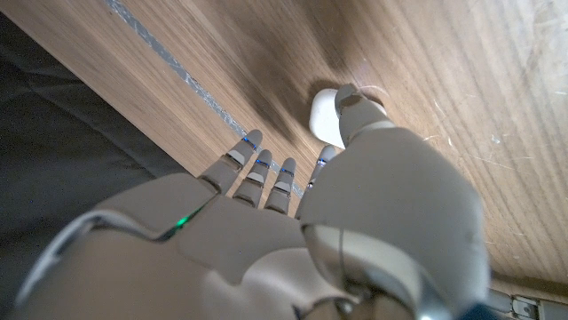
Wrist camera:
In camera coordinates, the case at 324,116 has a depth of 16.0 cm.
In camera coordinates, the spot at pixel 398,121 has a depth of 15.5 cm.
In camera coordinates, the spot at pixel 521,109 has a depth of 11.8 cm.
In camera coordinates, the spot at pixel 493,245 has a depth of 20.0 cm.
In camera coordinates, the spot at pixel 226,54 has a depth of 18.4 cm.
In camera coordinates, the spot at pixel 92,47 has a depth of 27.4 cm.
The z-distance from the camera to the spot at pixel 491,262 is 21.9 cm.
